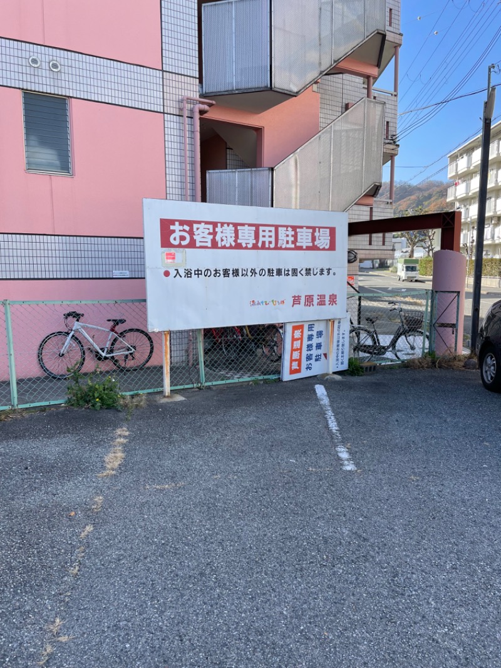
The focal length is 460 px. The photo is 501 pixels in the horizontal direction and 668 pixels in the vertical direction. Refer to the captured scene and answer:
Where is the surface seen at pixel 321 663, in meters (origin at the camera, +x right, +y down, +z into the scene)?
(0.32, 1.48, 2.05)

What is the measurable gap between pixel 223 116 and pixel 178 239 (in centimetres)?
411

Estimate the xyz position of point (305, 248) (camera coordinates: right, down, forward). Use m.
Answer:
(0.83, -1.27, 6.83)

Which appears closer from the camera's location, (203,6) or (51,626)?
(51,626)

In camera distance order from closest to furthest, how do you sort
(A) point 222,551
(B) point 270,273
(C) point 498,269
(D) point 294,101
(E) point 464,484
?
(A) point 222,551, (E) point 464,484, (B) point 270,273, (D) point 294,101, (C) point 498,269

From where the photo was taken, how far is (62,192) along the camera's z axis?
6949 mm

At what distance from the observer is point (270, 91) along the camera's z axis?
25.6ft

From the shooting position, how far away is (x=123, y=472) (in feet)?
13.1

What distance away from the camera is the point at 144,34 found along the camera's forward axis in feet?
24.1

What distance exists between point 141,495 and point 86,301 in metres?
2.91

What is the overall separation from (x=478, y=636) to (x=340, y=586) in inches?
27.1

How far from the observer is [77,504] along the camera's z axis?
3443 millimetres

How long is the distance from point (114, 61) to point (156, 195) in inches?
81.7

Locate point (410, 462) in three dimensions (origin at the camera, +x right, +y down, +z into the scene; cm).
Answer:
(148, 118, 423)

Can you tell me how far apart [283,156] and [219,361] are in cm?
460

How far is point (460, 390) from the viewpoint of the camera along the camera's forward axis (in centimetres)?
685

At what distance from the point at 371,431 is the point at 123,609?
132 inches

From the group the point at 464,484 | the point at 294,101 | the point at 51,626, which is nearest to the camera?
the point at 51,626

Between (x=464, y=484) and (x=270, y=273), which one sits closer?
(x=464, y=484)

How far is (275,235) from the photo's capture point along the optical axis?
6.55 metres

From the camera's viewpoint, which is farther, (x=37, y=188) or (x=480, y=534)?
(x=37, y=188)

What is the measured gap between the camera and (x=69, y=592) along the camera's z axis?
2506 mm

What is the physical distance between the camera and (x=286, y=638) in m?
2.19
